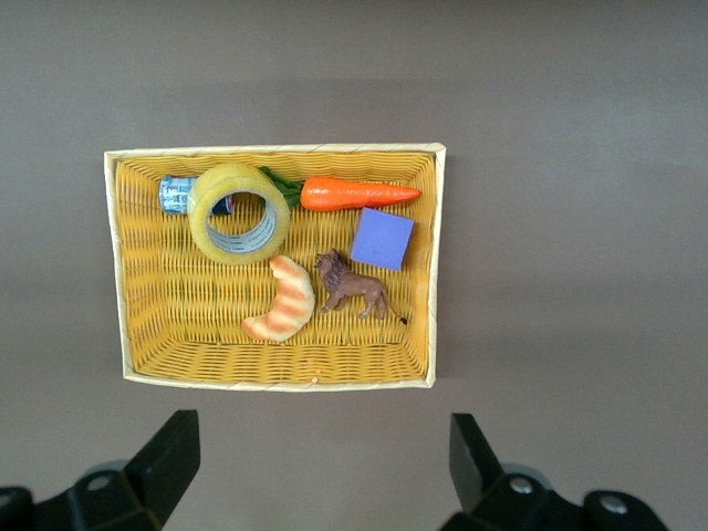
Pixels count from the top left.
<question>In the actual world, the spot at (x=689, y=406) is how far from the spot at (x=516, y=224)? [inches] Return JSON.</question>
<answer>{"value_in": 14.2}</answer>
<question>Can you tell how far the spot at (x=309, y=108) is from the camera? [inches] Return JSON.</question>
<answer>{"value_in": 21.2}</answer>
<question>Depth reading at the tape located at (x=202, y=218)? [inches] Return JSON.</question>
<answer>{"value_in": 18.3}</answer>
